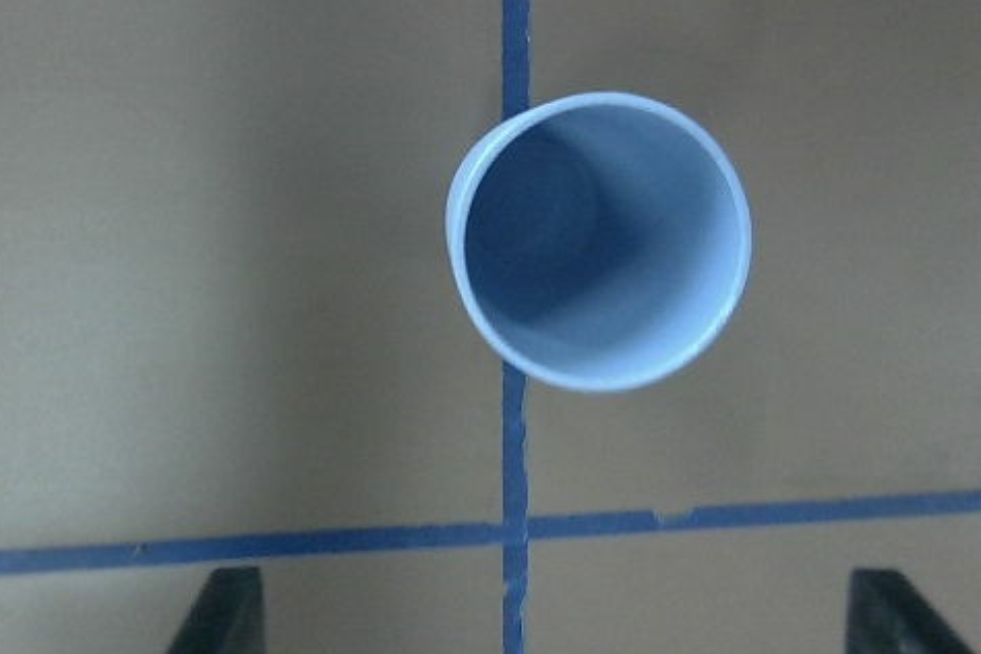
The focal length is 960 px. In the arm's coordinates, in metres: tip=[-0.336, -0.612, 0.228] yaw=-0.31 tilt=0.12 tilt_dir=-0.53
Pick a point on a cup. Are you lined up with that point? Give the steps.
Cup: at (599, 232)
Going straight down, the gripper lands at: (442, 310)
Offset right in the image ≈ 0.064 m
Offset up in the image ≈ 0.031 m
Image right, in the arm's axes = (cos(yaw), sin(yaw)) = (cos(-0.31), sin(-0.31)) = (0.952, -0.305)
Image up, in the arm's axes = (-sin(yaw), cos(yaw)) = (0.305, 0.952)
Move = offset right × image right + offset up × image up = 0.064 × (0.952, -0.305) + 0.031 × (0.305, 0.952) = (0.070, 0.010) m
Target = tip + move = (-0.336, -0.612) + (0.070, 0.010) = (-0.266, -0.602) m
Length of the move = √(0.070² + 0.010²) = 0.071 m
Lined up (within 0.02 m)? 0.071 ≥ 0.02, so no
